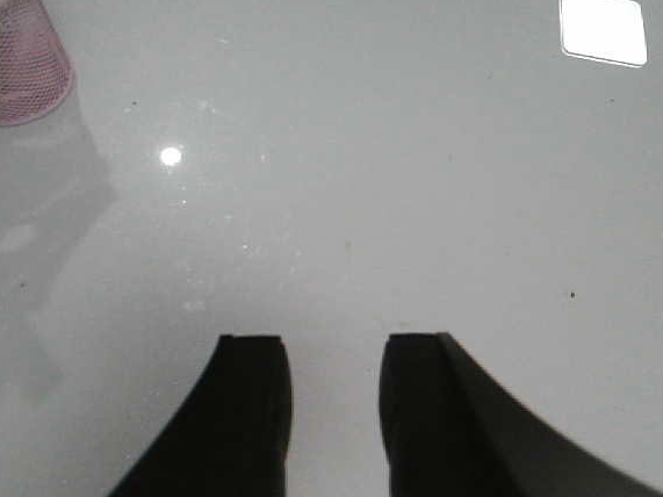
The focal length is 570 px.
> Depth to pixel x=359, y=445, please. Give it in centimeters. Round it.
33
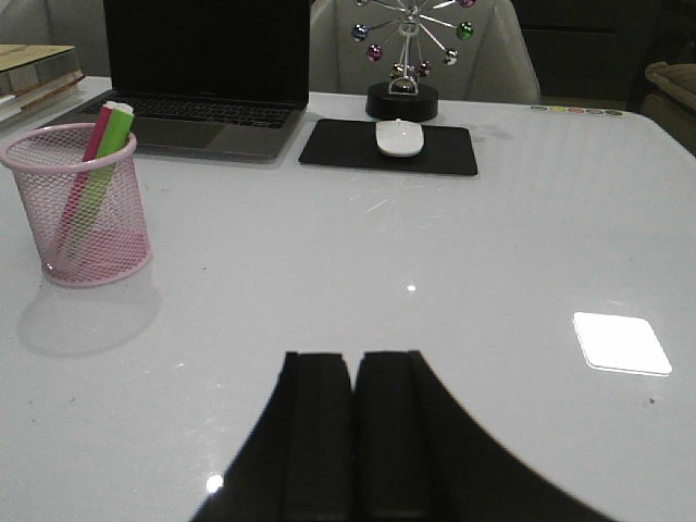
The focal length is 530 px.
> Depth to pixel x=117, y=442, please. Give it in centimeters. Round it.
29
